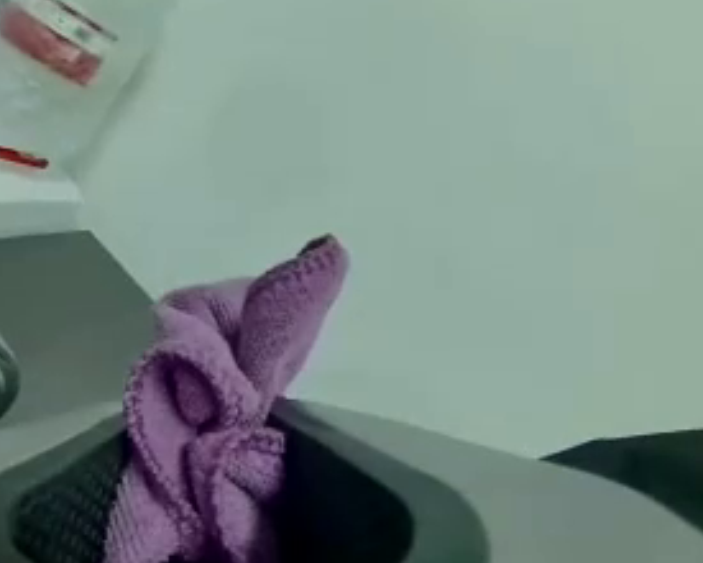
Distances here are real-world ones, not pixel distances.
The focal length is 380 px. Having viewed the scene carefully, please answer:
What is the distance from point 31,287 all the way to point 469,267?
0.73m

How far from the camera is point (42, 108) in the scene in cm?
43.0

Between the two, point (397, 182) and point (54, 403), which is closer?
point (54, 403)

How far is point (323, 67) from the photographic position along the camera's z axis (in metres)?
0.63

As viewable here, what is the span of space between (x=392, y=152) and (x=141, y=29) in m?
0.48

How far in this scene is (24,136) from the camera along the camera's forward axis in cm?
44.2

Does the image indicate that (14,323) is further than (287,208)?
No

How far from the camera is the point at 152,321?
26.94 inches

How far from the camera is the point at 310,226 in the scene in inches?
26.92

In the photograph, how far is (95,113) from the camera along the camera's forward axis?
0.53 meters

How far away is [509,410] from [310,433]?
0.74m

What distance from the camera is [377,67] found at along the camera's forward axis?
0.62m

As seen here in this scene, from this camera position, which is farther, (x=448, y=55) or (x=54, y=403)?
(x=448, y=55)

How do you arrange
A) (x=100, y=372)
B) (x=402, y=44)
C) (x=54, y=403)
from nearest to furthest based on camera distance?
(x=54, y=403) < (x=100, y=372) < (x=402, y=44)

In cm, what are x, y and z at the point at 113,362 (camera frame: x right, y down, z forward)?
(-36.3, 14.2, 53.6)

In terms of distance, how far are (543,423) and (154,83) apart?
1.00 metres

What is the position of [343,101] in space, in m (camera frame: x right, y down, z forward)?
(0.000, -0.308, 0.638)

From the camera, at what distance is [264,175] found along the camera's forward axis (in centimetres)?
66.9

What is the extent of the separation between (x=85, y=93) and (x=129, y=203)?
10.53 inches

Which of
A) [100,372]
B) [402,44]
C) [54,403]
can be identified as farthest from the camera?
[402,44]

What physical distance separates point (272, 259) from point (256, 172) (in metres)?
0.16

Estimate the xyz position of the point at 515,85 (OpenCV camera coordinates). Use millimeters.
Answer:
(294, -313, 624)

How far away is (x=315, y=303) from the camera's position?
10.5cm
